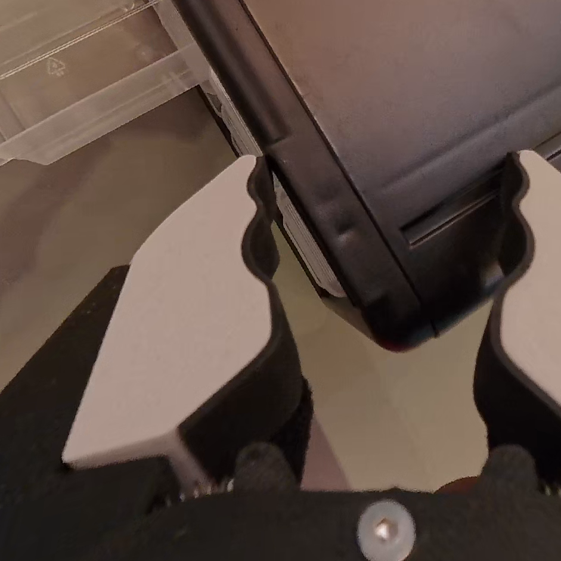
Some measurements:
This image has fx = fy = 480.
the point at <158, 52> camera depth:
343 mm.
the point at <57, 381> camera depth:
79 mm.
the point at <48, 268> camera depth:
345 mm.
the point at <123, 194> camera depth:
344 mm.
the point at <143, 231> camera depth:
344 mm.
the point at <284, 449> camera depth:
342 mm.
